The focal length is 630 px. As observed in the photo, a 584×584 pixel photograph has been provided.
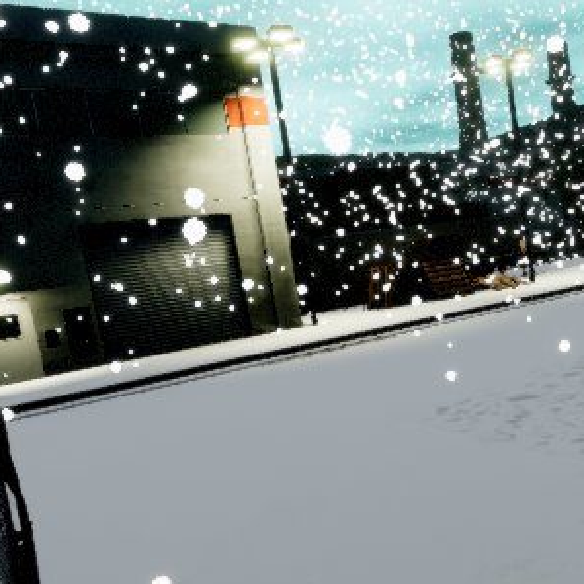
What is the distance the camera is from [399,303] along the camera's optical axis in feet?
83.8

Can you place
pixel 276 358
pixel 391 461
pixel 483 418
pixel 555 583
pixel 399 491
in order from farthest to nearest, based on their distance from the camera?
pixel 276 358 → pixel 483 418 → pixel 391 461 → pixel 399 491 → pixel 555 583

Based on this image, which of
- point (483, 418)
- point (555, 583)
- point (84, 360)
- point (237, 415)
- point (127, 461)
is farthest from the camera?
point (84, 360)

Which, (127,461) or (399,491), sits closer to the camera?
(399,491)

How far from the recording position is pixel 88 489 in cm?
761

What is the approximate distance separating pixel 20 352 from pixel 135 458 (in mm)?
13252

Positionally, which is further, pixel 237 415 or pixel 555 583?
pixel 237 415

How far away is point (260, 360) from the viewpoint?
55.0ft

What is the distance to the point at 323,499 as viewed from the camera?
5718 mm

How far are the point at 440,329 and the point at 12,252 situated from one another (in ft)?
42.7

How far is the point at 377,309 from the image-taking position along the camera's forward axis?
25962 millimetres

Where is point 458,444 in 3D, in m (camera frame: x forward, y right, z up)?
(6.58, 1.84, -1.69)

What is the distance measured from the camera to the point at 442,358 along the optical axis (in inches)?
493

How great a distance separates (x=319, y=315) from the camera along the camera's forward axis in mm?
28311

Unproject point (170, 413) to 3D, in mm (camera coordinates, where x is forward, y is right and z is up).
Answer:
(11737, -2108, -2235)

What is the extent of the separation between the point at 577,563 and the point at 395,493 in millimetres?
2071

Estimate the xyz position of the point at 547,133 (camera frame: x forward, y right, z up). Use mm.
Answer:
(70601, 30024, 18446)

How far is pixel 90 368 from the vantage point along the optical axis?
839 inches

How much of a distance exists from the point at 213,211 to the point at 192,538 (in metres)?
18.5

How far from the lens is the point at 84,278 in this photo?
2139 cm

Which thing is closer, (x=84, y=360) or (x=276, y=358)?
(x=276, y=358)

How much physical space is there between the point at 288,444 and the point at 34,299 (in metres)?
15.0

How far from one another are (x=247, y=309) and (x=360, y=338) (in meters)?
6.65
